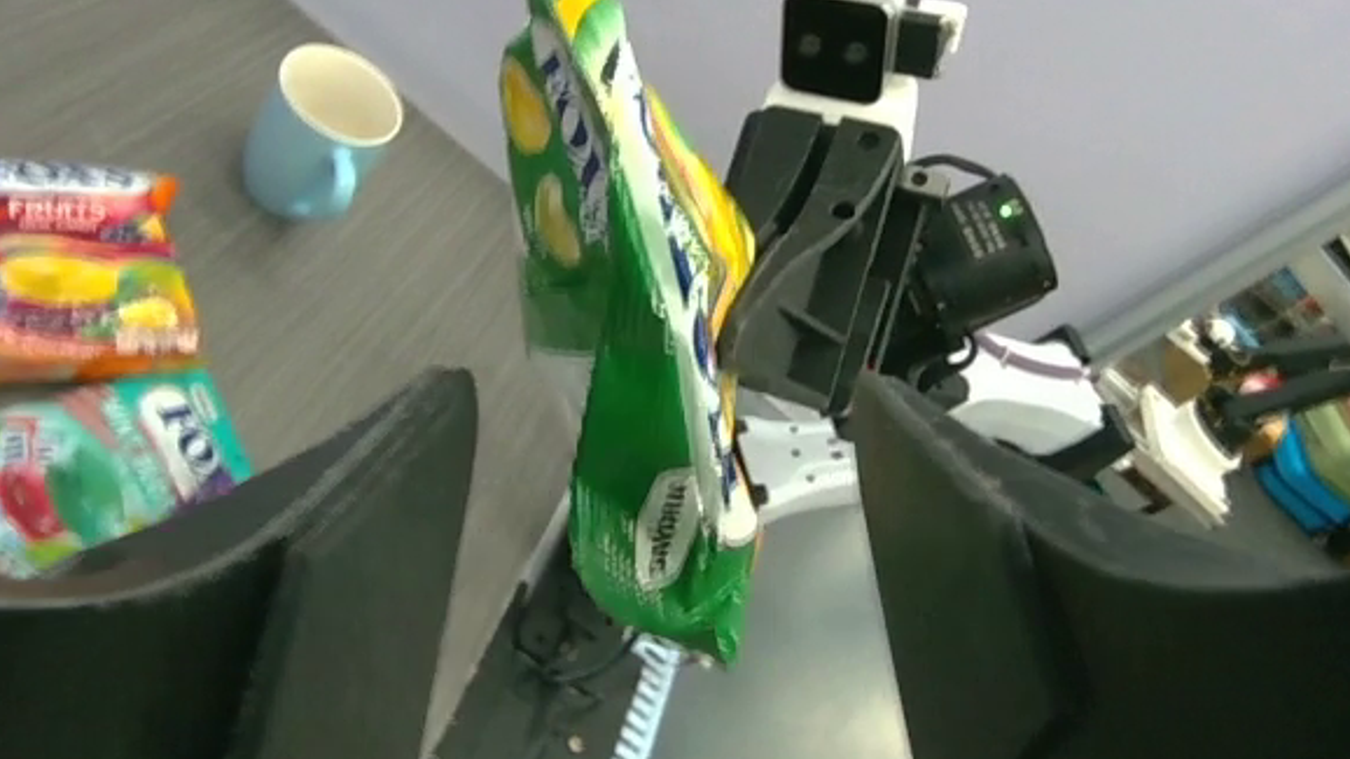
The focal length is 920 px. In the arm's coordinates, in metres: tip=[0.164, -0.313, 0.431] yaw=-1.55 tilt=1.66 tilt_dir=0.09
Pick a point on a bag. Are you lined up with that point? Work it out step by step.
Bag: at (622, 318)
Spot straight below the gripper: (661, 388)
Error right in the picture ≈ -0.012 m
Error up in the picture ≈ 0.003 m
Picture right, in the arm's axes = (cos(yaw), sin(yaw)) = (cos(-1.55), sin(-1.55)) = (0.021, -1.000)
Picture up, in the arm's axes = (-sin(yaw), cos(yaw)) = (1.000, 0.021)
Move = error right × picture right + error up × picture up = -0.012 × (0.021, -1.000) + 0.003 × (1.000, 0.021) = (0.003, 0.012) m
Goal = tip + move = (0.164, -0.313) + (0.003, 0.012) = (0.167, -0.301) m
Length of the move = √(0.003² + 0.012²) = 0.012 m
Lined up (within 0.02 m)? 0.012 < 0.02, so yes
